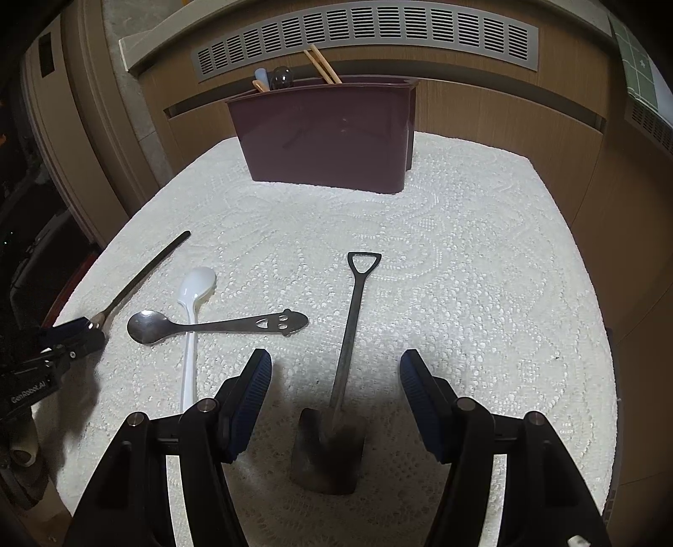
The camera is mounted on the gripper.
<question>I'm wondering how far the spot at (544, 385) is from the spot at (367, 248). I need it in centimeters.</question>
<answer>15.1 centimeters</answer>
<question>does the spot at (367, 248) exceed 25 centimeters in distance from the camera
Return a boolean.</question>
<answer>False</answer>
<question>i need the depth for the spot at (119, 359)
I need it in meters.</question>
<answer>0.144 meters</answer>
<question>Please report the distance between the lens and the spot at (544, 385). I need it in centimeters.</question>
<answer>10.2 centimeters</answer>
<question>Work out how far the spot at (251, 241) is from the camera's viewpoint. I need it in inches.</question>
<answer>8.1 inches</answer>
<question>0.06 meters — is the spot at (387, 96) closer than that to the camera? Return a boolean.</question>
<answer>False</answer>
